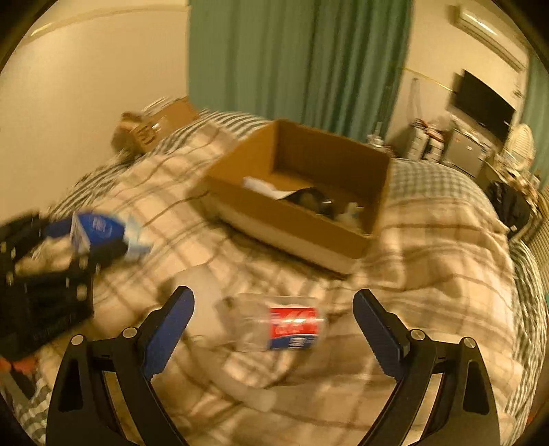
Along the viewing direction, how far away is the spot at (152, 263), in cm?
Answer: 21.0
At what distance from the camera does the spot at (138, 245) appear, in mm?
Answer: 154
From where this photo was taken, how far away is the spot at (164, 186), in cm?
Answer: 29.4
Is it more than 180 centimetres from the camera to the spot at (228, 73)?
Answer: No
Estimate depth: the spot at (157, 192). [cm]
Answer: 27.5
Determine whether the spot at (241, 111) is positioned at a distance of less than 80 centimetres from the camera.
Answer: No
